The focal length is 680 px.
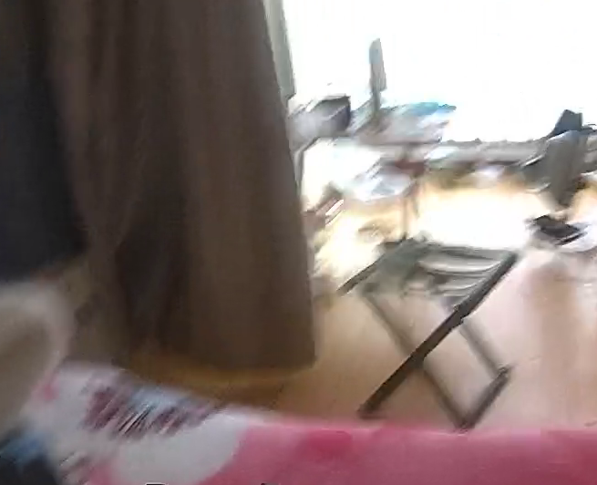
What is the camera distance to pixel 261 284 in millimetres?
1493

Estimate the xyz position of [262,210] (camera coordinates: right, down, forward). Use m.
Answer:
(-0.076, -0.069, 1.442)

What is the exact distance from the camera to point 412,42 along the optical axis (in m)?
2.87

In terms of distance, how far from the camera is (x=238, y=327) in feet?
4.93

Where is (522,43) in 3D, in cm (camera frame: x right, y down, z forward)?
(97.0, -87.2, 274.0)

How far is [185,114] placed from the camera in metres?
1.35

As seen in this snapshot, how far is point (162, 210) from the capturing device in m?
1.46

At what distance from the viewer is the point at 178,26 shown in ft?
4.22

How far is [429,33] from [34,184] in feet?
6.71

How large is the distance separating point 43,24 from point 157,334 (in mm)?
763

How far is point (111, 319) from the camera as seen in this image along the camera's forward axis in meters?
1.52

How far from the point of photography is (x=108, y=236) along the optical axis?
1.47m

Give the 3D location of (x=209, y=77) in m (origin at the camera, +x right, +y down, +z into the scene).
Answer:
(-0.172, -0.332, 1.330)

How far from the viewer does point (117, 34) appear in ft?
4.40
